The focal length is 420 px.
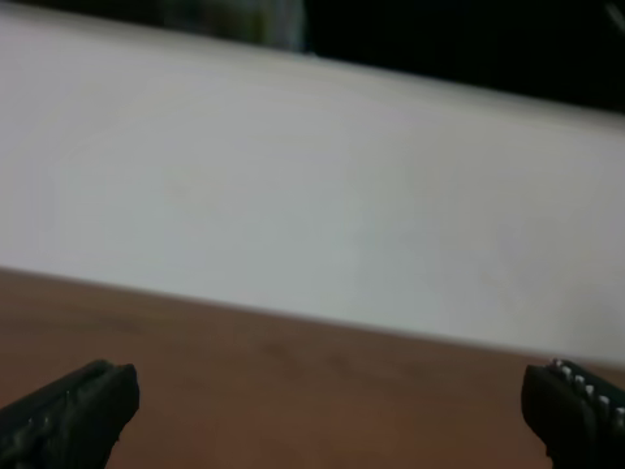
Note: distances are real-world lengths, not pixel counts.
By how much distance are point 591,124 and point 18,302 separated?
828 millimetres

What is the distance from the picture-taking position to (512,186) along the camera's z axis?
0.600 metres

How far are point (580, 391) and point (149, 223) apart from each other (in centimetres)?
63.7

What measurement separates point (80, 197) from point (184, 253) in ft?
0.556

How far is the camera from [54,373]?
470mm

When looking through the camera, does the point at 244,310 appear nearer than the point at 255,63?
No

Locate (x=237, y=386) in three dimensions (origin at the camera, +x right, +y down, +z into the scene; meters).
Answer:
(-0.086, 0.175, 0.493)

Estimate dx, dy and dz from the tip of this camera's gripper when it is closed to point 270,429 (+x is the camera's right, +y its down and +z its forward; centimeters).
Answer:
(-4.7, 16.7, 34.2)

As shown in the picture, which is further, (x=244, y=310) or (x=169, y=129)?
(x=244, y=310)

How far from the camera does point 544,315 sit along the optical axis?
25.85 inches

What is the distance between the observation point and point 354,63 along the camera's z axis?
60.9cm

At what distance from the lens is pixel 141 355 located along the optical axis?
1.703 ft

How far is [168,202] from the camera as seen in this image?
63.1 cm

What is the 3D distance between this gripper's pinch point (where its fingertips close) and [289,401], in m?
0.417

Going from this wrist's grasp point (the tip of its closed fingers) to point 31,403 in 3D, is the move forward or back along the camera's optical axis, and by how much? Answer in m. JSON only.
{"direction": "back", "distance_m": 0.022}

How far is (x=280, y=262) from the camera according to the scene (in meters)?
0.651

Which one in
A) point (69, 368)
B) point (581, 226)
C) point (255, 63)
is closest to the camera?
point (69, 368)

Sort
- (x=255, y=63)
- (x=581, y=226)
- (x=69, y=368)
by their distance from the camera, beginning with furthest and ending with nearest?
(x=581, y=226) > (x=255, y=63) > (x=69, y=368)

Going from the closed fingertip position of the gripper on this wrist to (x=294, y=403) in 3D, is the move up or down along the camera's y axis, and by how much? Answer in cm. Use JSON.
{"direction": "down", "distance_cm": 15.7}

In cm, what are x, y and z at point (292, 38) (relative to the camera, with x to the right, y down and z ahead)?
(-2.8, -27.7, 59.7)

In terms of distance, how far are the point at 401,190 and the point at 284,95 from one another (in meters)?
0.212

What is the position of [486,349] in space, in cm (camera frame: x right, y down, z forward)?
(27.5, 18.2, 65.3)

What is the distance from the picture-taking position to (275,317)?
654 mm

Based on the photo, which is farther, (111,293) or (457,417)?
(111,293)

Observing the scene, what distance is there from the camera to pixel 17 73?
589 mm

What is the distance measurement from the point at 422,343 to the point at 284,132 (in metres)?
0.378

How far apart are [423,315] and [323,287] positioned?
0.548ft
